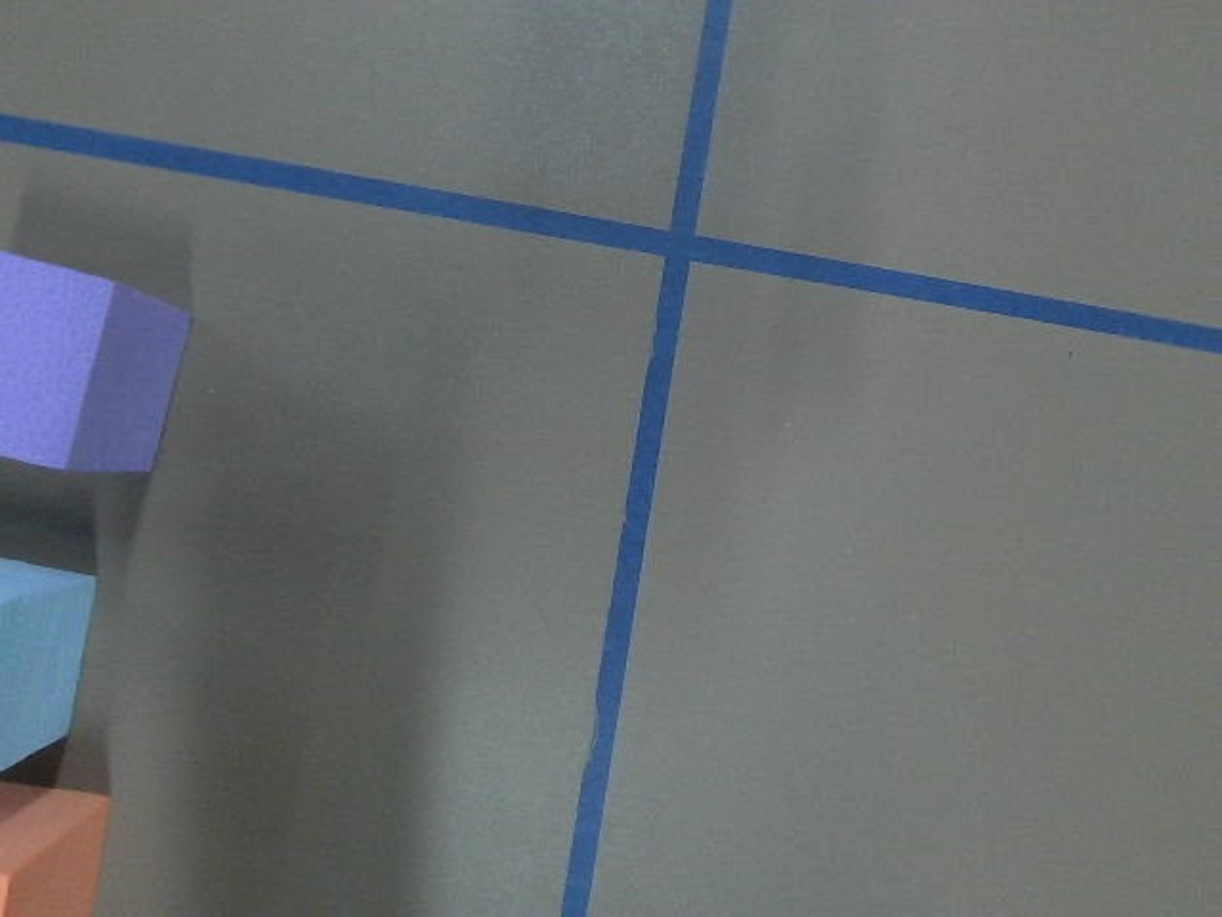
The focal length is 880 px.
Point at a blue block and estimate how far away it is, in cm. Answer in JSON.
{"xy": [44, 602], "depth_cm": 29.3}
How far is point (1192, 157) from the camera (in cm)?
36.3
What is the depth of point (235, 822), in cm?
32.9
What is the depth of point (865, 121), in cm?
35.2
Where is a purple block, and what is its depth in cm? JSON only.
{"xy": [90, 348], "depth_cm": 27.0}
